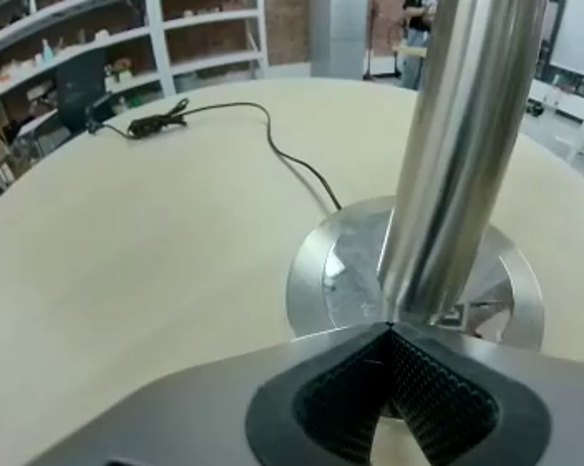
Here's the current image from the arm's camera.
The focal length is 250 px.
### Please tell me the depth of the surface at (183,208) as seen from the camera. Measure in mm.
~247 mm

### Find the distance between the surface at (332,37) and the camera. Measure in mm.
~2330 mm

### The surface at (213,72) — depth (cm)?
~268.6 cm

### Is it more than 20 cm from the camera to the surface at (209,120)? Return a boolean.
true

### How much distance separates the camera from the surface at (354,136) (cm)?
~31.2 cm

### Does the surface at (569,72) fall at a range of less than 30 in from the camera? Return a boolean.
false

